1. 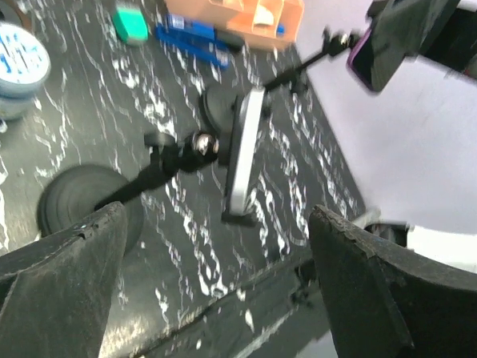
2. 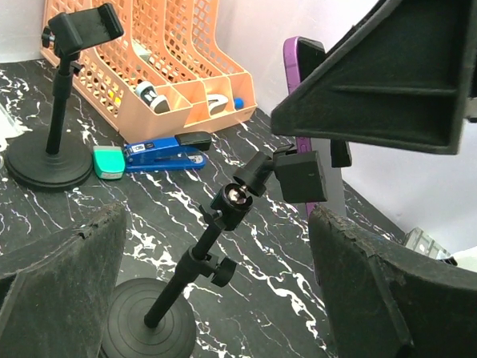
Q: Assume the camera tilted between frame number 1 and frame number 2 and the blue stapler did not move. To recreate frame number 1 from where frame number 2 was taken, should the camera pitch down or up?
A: down
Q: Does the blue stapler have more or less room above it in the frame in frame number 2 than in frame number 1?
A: more
